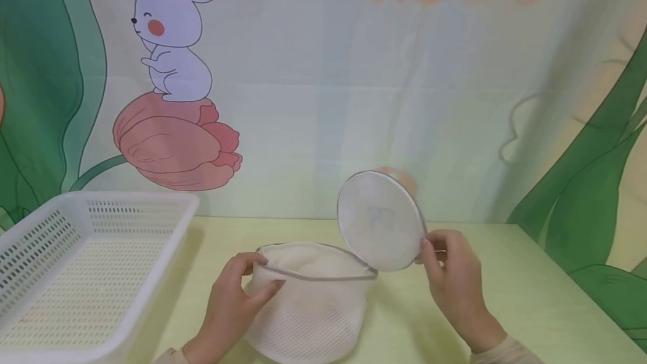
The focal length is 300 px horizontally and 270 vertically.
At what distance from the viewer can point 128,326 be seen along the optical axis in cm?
34.1

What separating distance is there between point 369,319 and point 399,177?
1.070 ft

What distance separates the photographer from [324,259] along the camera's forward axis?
0.49 meters

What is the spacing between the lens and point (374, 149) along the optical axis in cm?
62.1

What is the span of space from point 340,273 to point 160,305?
0.29 m

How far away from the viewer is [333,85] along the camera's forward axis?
542 mm

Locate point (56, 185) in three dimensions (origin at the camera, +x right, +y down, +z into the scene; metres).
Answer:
(-0.543, 0.008, 0.601)

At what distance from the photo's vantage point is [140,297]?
362mm

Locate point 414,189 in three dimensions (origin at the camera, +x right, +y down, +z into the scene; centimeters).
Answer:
(20.3, 1.9, 67.4)

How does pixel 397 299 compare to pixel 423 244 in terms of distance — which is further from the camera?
pixel 397 299

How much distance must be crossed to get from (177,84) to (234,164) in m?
0.19

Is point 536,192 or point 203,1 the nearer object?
point 203,1

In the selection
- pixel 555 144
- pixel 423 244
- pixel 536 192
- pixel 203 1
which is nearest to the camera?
pixel 423 244

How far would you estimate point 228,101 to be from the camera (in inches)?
21.07

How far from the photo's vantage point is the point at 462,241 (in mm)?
363

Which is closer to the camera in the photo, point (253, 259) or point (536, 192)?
point (253, 259)

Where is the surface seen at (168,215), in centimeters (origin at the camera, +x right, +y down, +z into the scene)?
(-31.7, 7.7, 61.0)

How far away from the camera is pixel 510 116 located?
0.59m

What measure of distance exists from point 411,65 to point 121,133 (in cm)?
54.8

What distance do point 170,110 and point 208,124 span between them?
69mm

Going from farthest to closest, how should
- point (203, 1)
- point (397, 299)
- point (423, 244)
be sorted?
point (397, 299) → point (203, 1) → point (423, 244)

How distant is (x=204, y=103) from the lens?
53.9cm

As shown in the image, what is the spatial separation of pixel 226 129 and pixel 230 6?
0.22 metres
